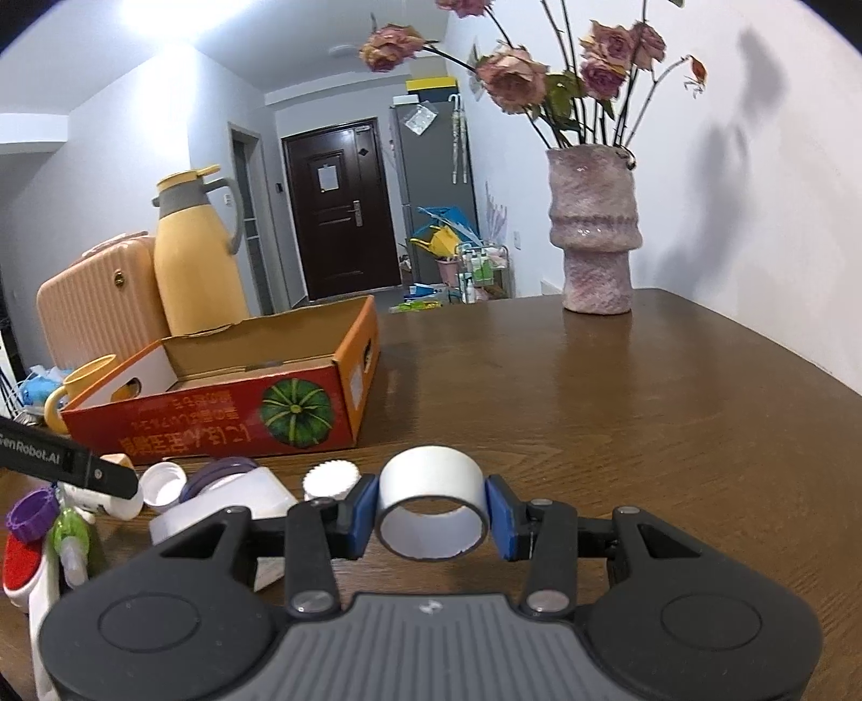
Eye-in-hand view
1. Turn the image a quarter turn counterclockwise. Which of the vase or the white tape roll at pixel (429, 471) would then be further right?
a) the white tape roll b) the vase
a
2. If you resized a life-size image of the vase to match the actual dimensions of the white tape roll, would you be enlarging it?
a) yes b) no
b
3. Which would a lidar pulse from the camera bounce back from sooner: the vase or the white tape roll?
a) the white tape roll b) the vase
a
4. Suppose the white tape roll is centered in the frame; which way should the camera turn to center the vase instead, left or right?
a) left b) right
b
5. If the photo is trimmed a little at a time from the bottom, which of the white tape roll or the vase gets cut off first?
a) the white tape roll b) the vase
a
6. Scanning the picture left to right like English text, which would you reach first, the vase or the white tape roll?
a) the vase b) the white tape roll
b
